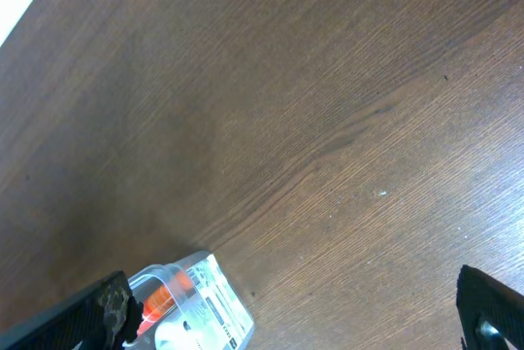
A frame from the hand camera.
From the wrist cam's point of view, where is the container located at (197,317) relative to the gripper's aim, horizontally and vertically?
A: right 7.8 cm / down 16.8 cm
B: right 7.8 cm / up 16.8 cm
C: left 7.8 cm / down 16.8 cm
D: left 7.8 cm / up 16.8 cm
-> C
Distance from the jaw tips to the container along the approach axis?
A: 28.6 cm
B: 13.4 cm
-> B
